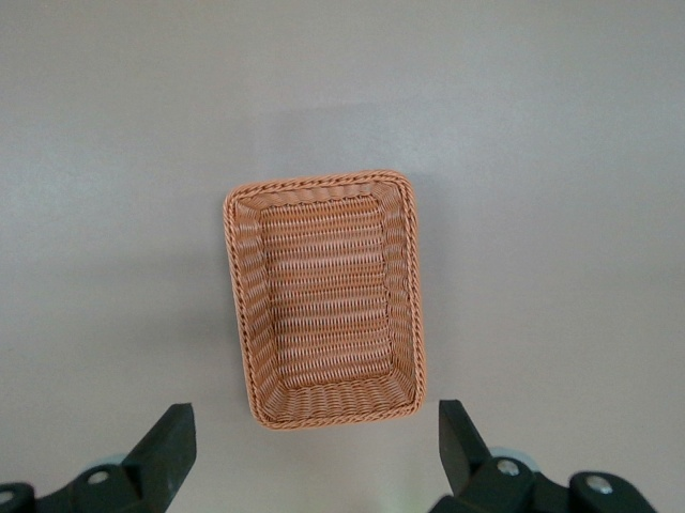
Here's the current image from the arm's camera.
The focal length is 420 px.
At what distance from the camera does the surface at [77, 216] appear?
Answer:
around 0.584 m
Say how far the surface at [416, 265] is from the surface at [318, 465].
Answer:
around 0.369 m
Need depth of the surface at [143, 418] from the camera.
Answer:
around 0.638 m
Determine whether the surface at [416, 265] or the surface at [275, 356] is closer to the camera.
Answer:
the surface at [416, 265]
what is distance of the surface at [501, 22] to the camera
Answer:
around 0.548 m
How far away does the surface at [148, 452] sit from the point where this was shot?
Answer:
around 0.115 m
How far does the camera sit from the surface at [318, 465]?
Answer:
around 0.657 m
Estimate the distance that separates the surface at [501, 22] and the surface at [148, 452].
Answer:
around 0.627 m
